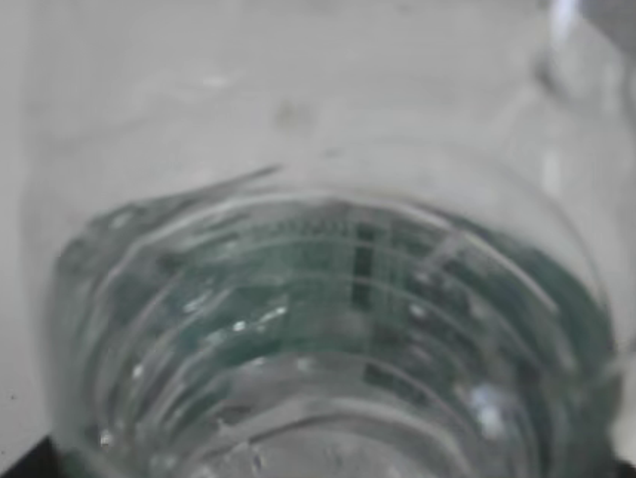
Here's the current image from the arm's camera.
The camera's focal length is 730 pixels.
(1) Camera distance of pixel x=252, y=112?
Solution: I'd say 32.3 centimeters.
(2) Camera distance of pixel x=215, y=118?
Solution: I'd say 31.5 centimeters.
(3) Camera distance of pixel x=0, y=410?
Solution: I'd say 17.7 centimeters.
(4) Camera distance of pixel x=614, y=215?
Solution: I'd say 29.0 centimeters.
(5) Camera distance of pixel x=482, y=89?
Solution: I'd say 37.1 centimeters.
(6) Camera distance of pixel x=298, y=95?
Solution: I'd say 34.2 centimeters.
